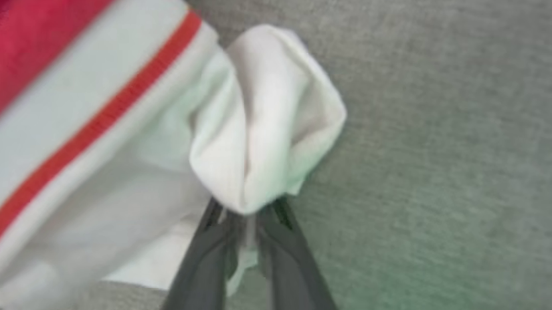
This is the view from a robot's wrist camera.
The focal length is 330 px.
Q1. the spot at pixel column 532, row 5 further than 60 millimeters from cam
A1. Yes.

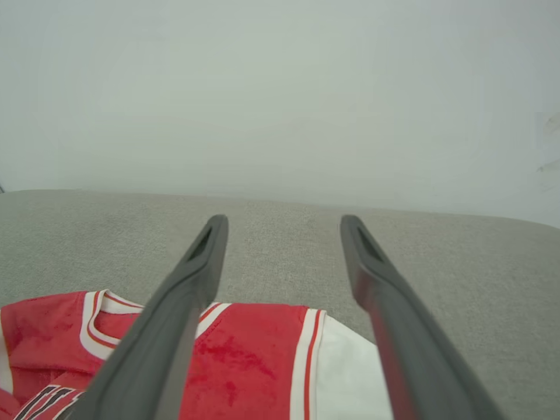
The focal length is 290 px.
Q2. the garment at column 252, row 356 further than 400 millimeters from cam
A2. No.

